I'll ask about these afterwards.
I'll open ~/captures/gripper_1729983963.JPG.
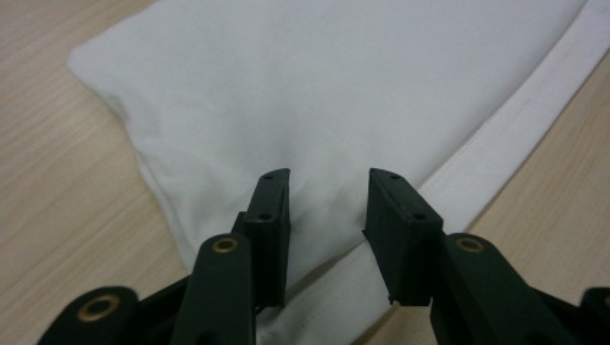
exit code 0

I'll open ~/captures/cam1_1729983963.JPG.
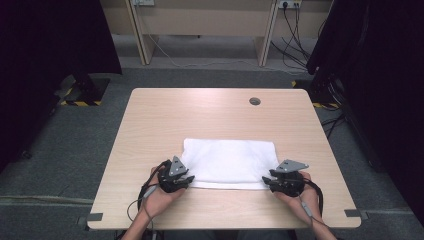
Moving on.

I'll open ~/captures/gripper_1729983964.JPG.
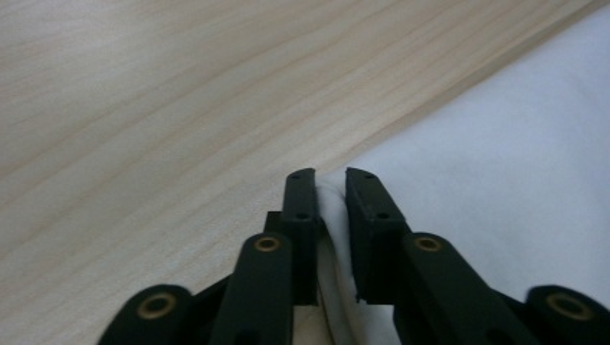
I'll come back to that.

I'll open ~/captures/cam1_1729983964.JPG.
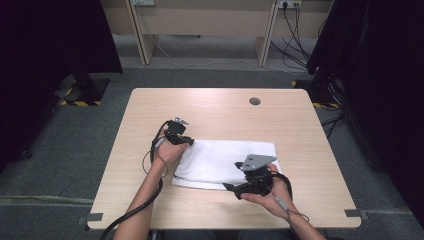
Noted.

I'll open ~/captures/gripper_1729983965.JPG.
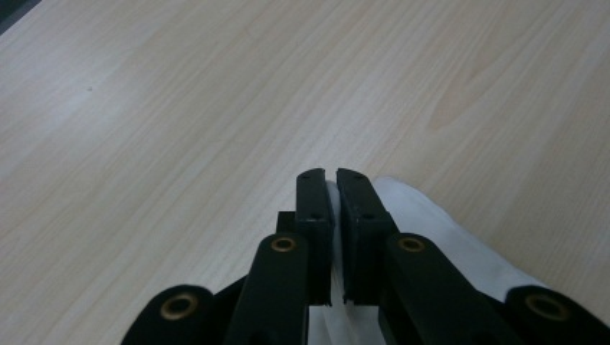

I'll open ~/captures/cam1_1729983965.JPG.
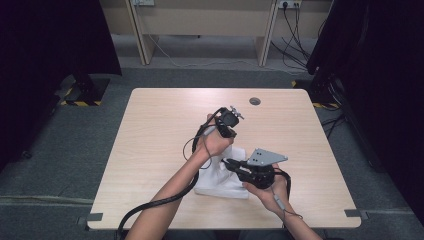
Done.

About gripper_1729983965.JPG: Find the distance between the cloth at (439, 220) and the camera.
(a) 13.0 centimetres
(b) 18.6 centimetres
b
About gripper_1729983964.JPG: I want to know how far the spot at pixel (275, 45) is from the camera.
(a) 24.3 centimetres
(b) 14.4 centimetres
b
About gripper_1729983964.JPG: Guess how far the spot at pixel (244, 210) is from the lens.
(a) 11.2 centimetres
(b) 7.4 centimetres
a
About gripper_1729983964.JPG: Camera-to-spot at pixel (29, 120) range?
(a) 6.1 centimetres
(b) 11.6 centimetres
b
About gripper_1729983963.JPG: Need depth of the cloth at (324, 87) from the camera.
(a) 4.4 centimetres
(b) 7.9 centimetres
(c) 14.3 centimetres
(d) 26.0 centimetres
c
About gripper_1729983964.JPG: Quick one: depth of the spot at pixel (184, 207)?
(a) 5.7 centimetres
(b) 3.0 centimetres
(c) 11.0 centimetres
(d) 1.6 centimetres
c
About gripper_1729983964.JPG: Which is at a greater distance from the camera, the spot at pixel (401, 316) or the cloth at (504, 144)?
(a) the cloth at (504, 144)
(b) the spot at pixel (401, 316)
a
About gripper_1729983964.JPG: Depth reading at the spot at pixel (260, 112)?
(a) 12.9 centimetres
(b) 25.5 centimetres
a
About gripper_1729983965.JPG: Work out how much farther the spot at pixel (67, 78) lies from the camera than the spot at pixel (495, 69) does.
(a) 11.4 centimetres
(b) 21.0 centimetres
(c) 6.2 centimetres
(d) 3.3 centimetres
d
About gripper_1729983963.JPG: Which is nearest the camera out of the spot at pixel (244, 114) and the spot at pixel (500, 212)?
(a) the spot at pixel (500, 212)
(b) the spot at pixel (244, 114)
a
